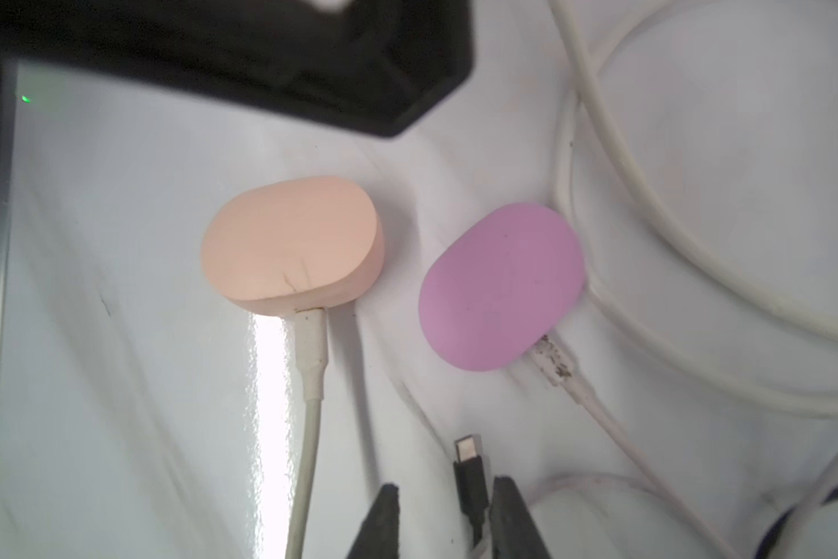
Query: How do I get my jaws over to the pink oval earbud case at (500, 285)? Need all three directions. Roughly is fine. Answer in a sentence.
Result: Travel 2 centimeters right, 4 centimeters up and 5 centimeters forward.
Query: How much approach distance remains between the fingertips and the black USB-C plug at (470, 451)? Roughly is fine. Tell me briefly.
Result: Around 3 centimeters forward.
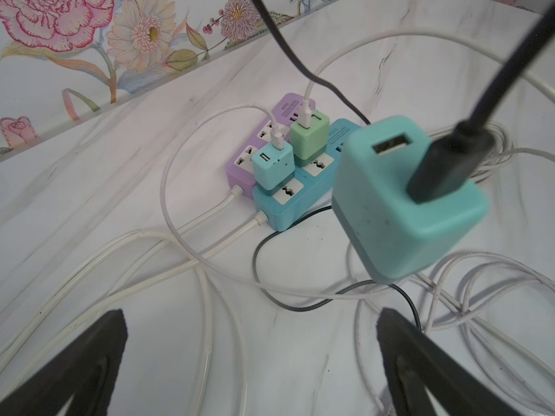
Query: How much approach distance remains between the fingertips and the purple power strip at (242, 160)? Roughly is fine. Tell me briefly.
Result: Around 23 centimeters forward.
